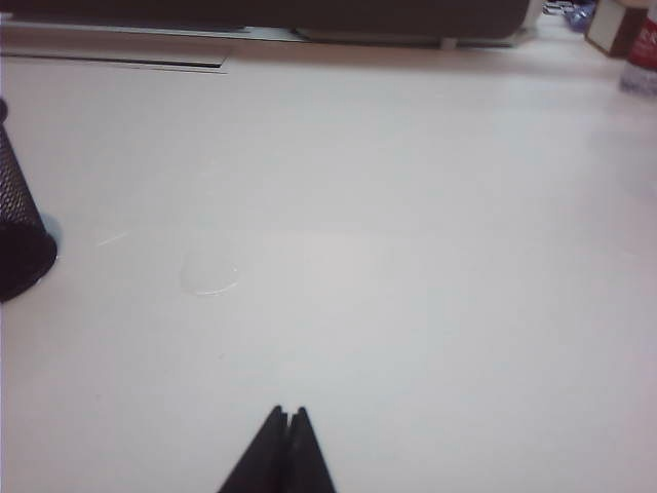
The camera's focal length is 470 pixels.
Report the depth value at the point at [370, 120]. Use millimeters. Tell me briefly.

Seen from the camera, the point at [370, 120] lies at a depth of 499 millimeters.

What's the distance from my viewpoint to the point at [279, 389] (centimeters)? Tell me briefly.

Relative to the camera, the point at [279, 389] sits at a depth of 23.6 centimeters.

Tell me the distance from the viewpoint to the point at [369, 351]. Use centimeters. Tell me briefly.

The point at [369, 351] lies at roughly 25.7 centimeters from the camera.

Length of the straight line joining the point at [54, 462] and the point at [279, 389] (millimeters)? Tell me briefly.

Between the point at [54, 462] and the point at [279, 389], the distance is 102 millimeters.

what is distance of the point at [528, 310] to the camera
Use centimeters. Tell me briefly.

Looking through the camera, the point at [528, 310] is about 28.7 centimeters away.

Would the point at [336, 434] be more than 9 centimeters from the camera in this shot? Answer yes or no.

Yes

